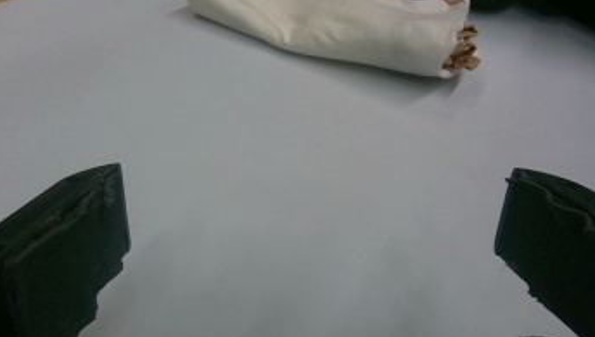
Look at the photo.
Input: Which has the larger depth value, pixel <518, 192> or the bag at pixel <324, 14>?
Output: the bag at pixel <324, 14>
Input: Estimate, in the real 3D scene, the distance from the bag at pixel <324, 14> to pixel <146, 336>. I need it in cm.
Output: 23 cm
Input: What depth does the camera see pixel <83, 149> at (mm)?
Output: 187 mm
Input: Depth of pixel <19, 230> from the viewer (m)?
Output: 0.06 m
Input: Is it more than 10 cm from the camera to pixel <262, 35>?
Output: yes
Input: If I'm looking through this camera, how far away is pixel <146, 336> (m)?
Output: 0.13 m
